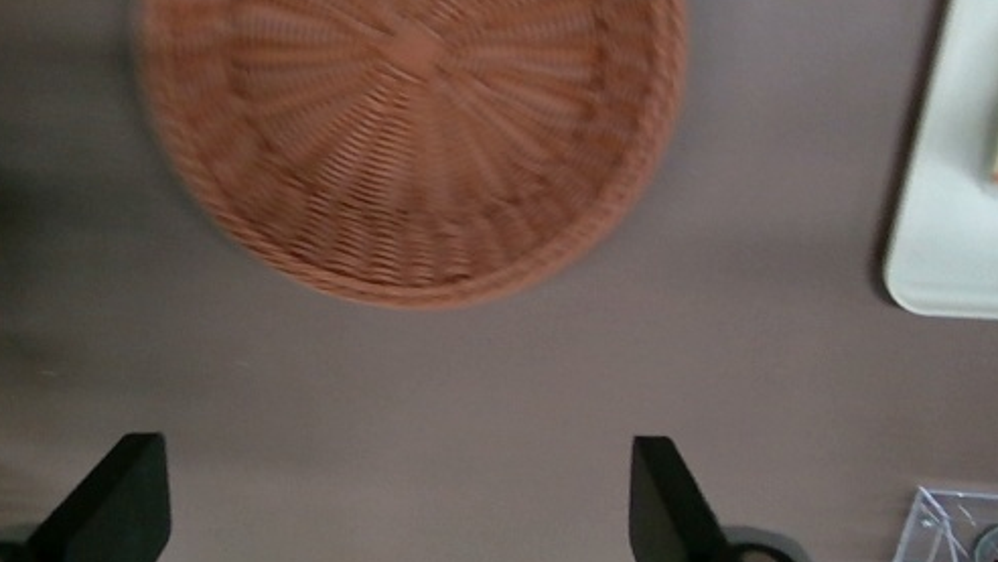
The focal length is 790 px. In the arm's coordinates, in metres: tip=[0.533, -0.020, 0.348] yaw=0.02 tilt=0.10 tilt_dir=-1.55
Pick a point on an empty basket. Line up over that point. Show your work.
Empty basket: at (412, 33)
Spot straight below the gripper: (440, 137)
Gap right in the image ≈ -0.016 m
Gap up in the image ≈ 0.063 m
Image right, in the arm's axes = (cos(yaw), sin(yaw)) = (cos(0.02), sin(0.02)) = (1.000, 0.020)
Image up, in the arm's axes = (-sin(yaw), cos(yaw)) = (-0.020, 1.000)
Move = gap right * image right + gap up * image up = -0.016 * (1.000, 0.020) + 0.063 * (-0.020, 1.000) = (-0.017, 0.063) m
New position = tip + move = (0.533, -0.020) + (-0.017, 0.063) = (0.516, 0.043) m
Length of the move = sqrt((-0.017)^2 + 0.063^2) = 0.065 m
Lined up before moving (within 0.02 m)? 0.065 >= 0.02, so no
